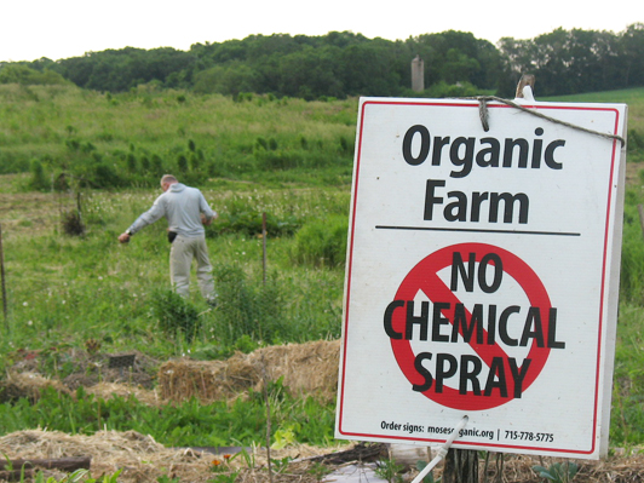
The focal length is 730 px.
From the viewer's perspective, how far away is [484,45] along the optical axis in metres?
32.1

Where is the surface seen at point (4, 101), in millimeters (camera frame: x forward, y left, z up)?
(32798, 13880, 6144)

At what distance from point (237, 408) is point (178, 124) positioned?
2514 cm

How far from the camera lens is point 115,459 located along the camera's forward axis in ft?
10.2

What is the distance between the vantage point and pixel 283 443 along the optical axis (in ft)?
11.8

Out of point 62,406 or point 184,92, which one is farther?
point 184,92

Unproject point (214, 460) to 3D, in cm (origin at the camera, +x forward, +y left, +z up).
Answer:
(307, 44, -91)

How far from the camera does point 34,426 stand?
4.18m

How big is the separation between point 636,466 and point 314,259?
797 cm

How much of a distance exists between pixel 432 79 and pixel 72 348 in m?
35.4

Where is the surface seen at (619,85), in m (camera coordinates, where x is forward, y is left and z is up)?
(36.81, -15.18, 7.98)

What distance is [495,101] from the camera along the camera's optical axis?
6.43 ft

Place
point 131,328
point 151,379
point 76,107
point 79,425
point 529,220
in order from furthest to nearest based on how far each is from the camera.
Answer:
1. point 76,107
2. point 131,328
3. point 151,379
4. point 79,425
5. point 529,220

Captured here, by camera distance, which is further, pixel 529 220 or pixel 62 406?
pixel 62 406

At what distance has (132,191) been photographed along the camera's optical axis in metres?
18.1

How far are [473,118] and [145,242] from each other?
10.9 meters

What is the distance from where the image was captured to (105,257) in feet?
37.8

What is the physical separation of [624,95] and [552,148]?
39343 millimetres

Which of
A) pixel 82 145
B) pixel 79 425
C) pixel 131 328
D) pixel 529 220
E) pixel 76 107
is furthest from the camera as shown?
pixel 76 107

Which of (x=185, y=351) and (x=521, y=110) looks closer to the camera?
(x=521, y=110)

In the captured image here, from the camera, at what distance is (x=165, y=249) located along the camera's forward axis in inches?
469

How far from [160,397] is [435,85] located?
34.5 meters

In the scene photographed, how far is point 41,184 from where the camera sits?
18749 millimetres
